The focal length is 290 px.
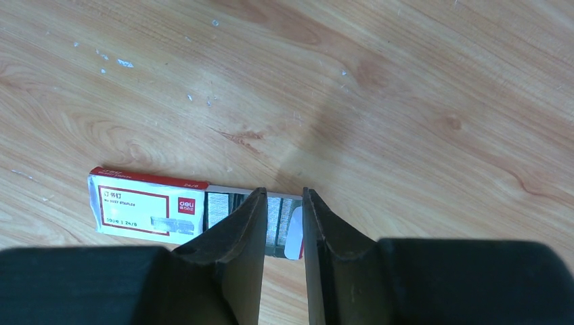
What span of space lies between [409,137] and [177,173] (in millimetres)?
134

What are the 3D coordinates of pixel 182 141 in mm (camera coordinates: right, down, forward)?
(-58, -11, 165)

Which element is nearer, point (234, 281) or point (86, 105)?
point (234, 281)

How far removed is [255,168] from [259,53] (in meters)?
0.062

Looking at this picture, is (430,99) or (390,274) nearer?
(390,274)

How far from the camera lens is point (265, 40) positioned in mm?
145

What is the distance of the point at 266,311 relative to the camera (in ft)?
0.662

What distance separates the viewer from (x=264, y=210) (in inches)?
5.21

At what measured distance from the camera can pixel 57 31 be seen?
0.493ft

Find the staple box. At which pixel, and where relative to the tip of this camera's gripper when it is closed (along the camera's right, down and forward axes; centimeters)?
[145, 210], offset (-7.5, 1.1, 1.9)

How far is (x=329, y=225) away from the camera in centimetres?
9.3

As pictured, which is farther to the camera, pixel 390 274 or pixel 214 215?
pixel 214 215

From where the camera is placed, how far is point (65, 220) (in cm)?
18.9

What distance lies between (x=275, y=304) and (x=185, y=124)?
134 mm

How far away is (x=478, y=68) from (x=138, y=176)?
0.191 meters

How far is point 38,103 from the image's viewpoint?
0.164m

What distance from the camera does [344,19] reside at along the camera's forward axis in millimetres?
139

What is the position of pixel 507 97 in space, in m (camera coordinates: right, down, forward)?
(0.113, -0.032, 0.146)
